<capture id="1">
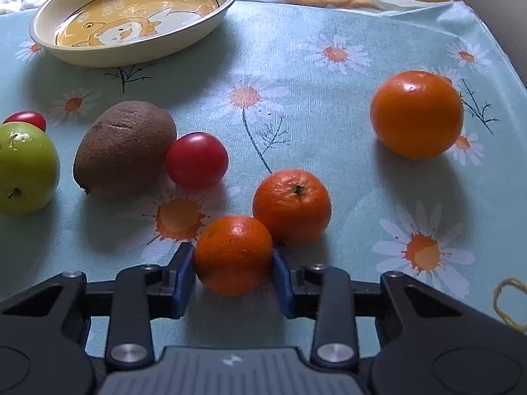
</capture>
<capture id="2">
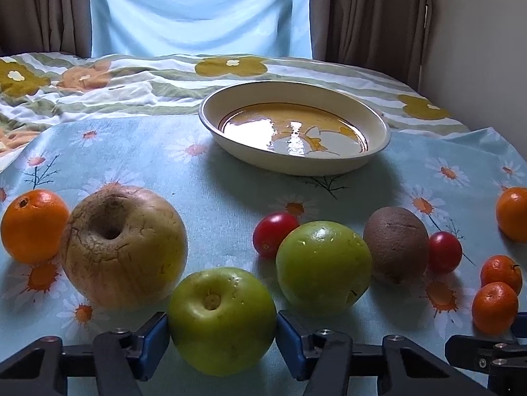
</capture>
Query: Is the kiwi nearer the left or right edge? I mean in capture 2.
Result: right
